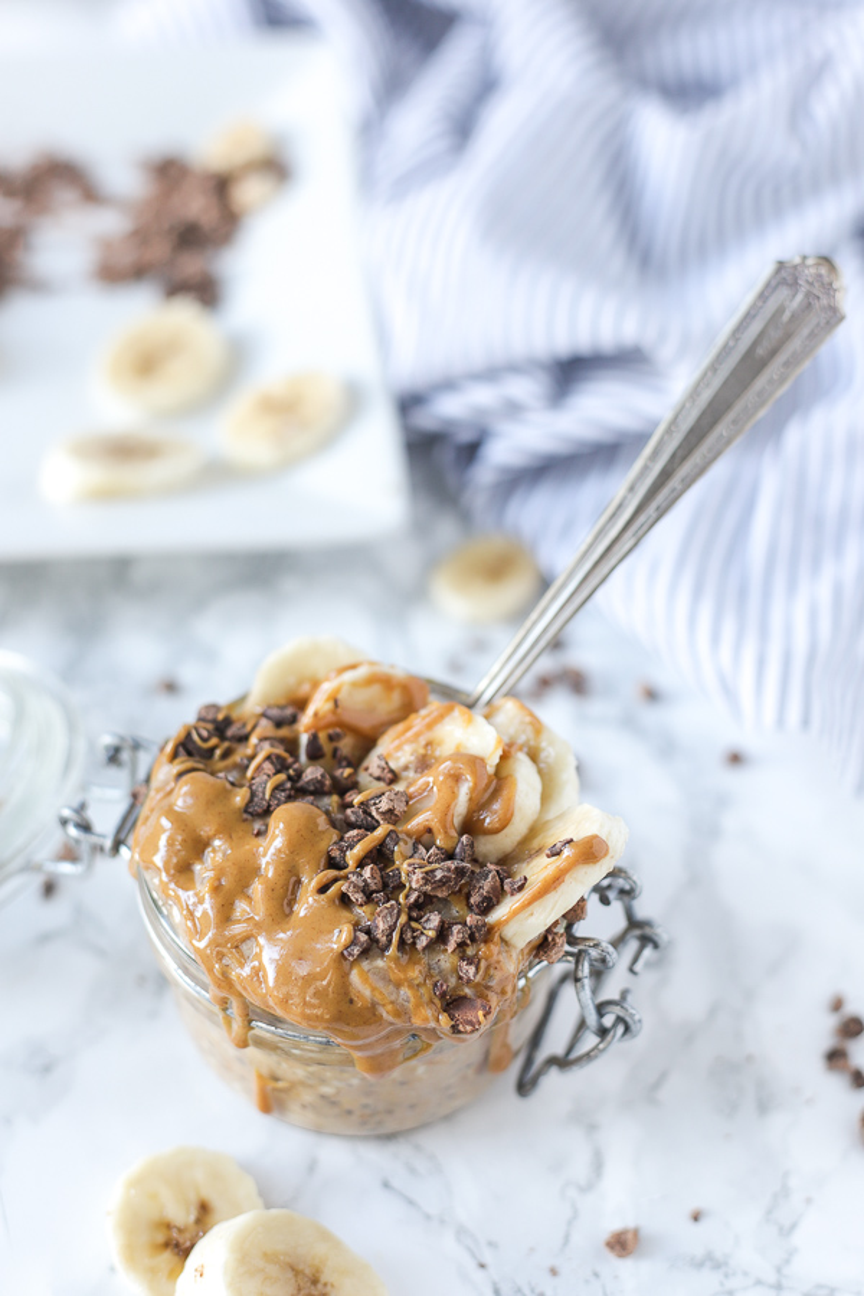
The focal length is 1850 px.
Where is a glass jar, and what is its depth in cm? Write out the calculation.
Location: (326, 1064)
Edges: (182, 1015), (487, 1085)
Apparent span = √((487 - 182)² + (1085 - 1015)²) = 313 px
Real span ≈ 5.8 cm
Depth = focal length × real span / apparent span = 1850 × 5.8 / 313 = 34.3 cm
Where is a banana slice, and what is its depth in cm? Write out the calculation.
Location: (117, 467)
Edges: (39, 474), (205, 458)
Apparent span = √((205 - 39)² + (474 - 458)²) = 167 px
Real span ≈ 4.1 cm
Depth = focal length × real span / apparent span = 1850 × 4.1 / 167 = 45.4 cm
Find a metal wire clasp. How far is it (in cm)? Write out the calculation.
Location: (591, 987)
Edges: (524, 1096), (640, 886)
Apparent span = √((640 - 524)² + (1096 - 886)²) = 240 px
Real span ≈ 4.4 cm
Depth = focal length × real span / apparent span = 1850 × 4.4 / 240 = 33.9 cm
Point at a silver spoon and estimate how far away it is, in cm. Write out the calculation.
Location: (686, 447)
Edges: (474, 706), (833, 265)
Apparent span = √((833 - 474)² + (706 - 265)²) = 569 px
Real span ≈ 11.0 cm
Depth = focal length × real span / apparent span = 1850 × 11.0 / 569 = 35.8 cm
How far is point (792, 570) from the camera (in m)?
0.438
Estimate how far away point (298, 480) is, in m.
0.461
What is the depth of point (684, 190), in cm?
46.2
